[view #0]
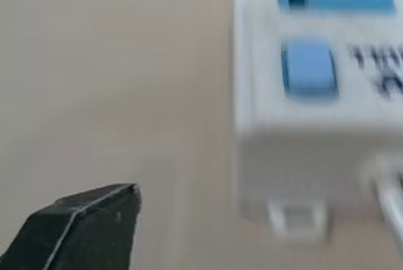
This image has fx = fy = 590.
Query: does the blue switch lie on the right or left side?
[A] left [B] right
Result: [B] right
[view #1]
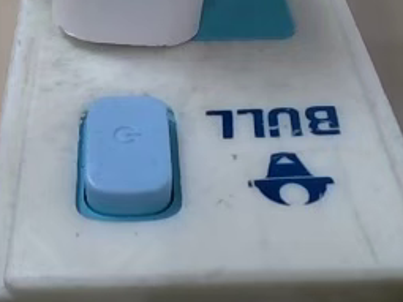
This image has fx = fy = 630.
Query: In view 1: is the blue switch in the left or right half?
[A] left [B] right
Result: [A] left
